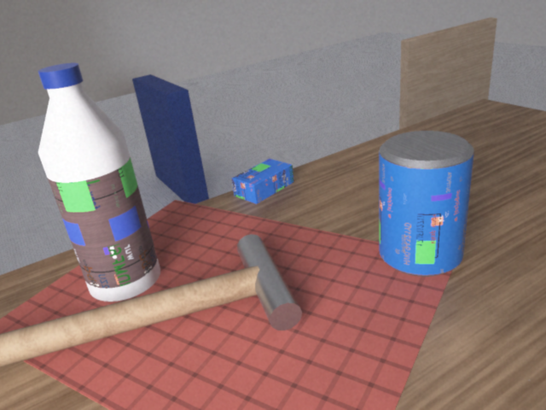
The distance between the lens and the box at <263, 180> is 56 cm.
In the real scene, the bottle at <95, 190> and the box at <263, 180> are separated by 23 cm, point to point.
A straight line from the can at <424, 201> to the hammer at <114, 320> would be 26 cm long.
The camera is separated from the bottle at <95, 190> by 38 cm.
